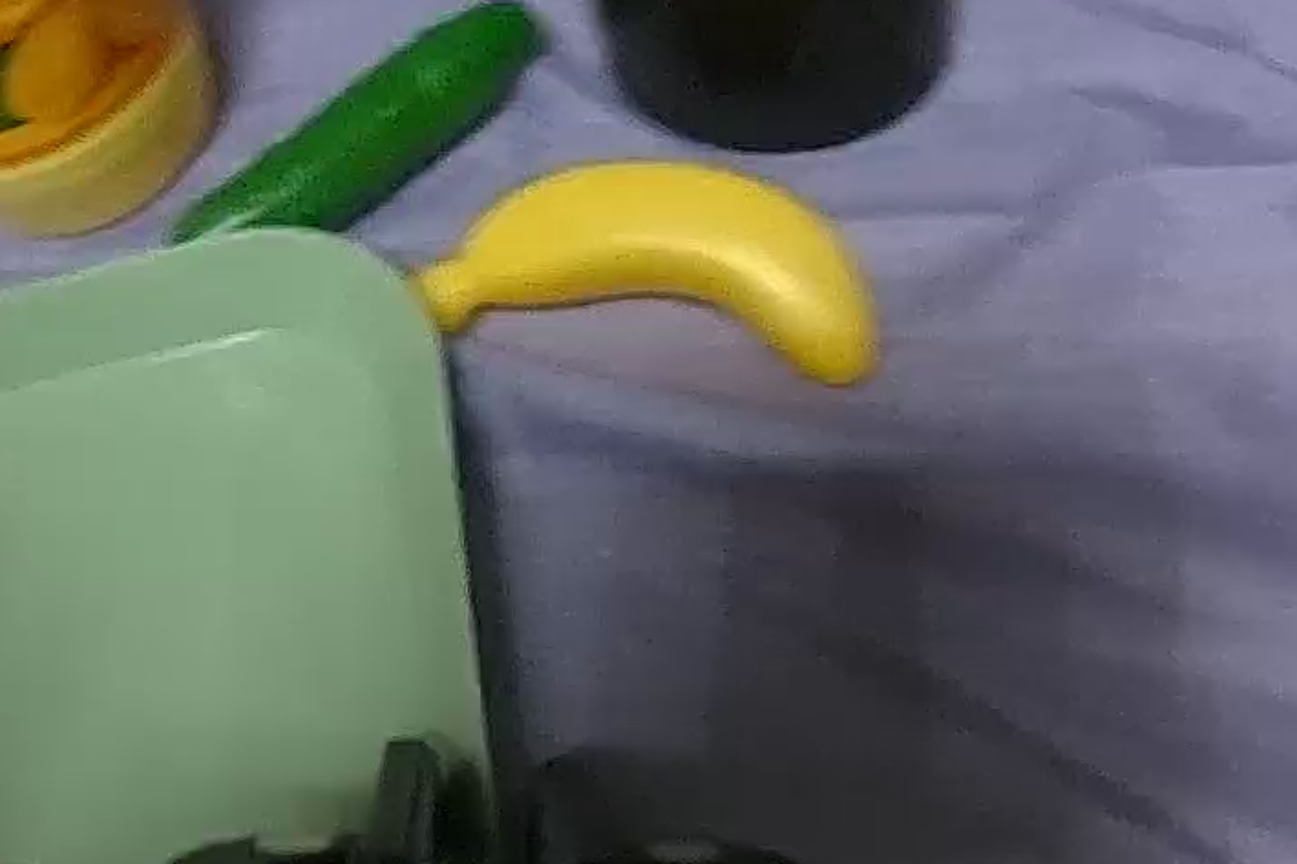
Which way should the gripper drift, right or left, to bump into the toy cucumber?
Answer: left
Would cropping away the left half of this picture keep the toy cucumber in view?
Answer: no
